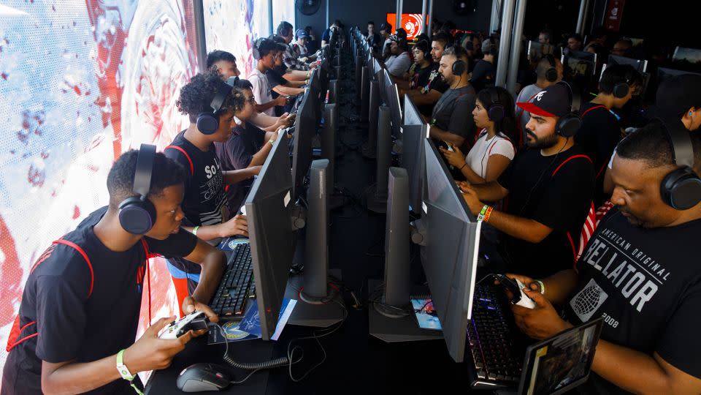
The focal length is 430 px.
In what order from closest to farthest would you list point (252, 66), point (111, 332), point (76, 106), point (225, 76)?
point (111, 332) → point (76, 106) → point (225, 76) → point (252, 66)

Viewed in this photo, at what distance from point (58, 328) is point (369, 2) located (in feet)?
52.4

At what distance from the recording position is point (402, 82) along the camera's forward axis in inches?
226

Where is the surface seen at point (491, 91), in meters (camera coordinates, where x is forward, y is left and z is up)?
(2.65, -0.86, 0.65)

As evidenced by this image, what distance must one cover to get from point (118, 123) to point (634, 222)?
7.63 feet

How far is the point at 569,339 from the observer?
1089 mm

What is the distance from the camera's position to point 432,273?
4.77ft

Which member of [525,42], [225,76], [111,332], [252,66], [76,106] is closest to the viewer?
[111,332]

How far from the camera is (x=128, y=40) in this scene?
93.6 inches

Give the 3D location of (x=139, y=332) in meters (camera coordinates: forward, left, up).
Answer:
(2.59, 1.26, -0.80)

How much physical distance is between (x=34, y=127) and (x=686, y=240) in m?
2.20

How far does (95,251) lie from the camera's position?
4.46 ft

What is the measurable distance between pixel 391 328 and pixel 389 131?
1.42 meters

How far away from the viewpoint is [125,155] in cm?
143

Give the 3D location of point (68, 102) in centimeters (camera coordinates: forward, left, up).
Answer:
(184, 120, 40)

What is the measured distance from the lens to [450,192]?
1.27 m

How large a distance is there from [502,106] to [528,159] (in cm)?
53

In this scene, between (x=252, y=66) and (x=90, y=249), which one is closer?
(x=90, y=249)

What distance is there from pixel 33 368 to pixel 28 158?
2.51 feet

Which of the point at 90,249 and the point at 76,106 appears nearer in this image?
the point at 90,249

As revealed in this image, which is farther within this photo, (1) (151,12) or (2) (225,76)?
(2) (225,76)

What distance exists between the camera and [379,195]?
2.70 metres

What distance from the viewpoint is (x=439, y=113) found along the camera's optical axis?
11.6ft
